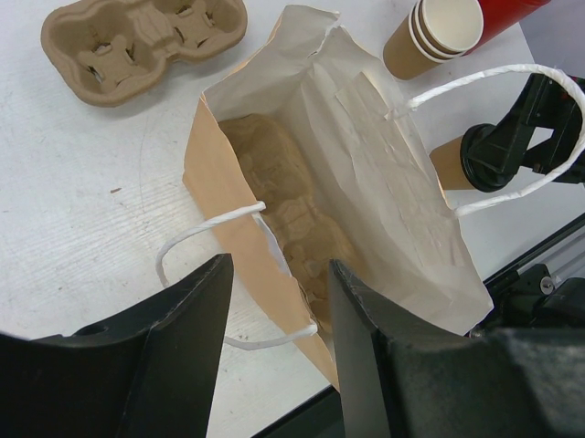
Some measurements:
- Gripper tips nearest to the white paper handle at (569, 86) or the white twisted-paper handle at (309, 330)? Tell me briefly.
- The white twisted-paper handle is closer.
